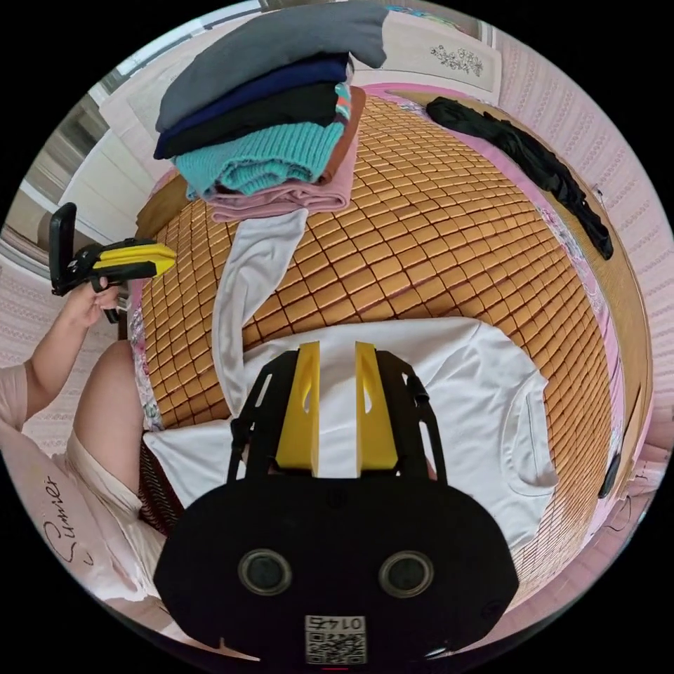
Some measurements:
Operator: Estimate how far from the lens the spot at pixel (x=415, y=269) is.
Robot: 0.254 m
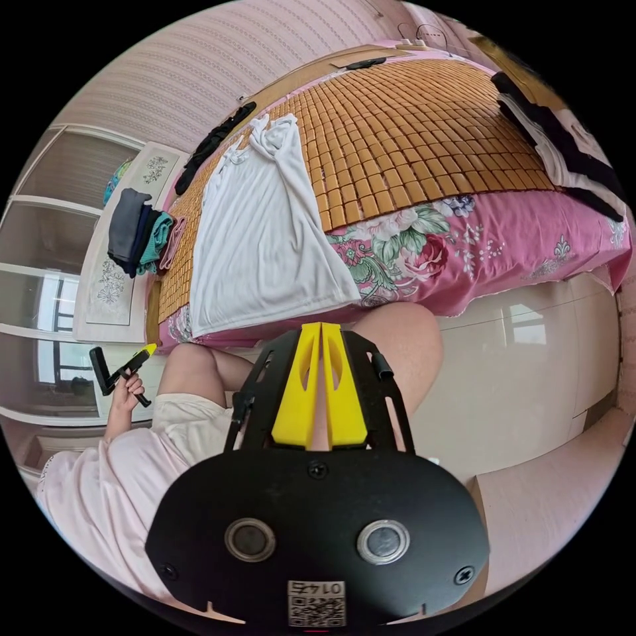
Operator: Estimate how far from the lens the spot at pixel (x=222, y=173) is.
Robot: 0.449 m
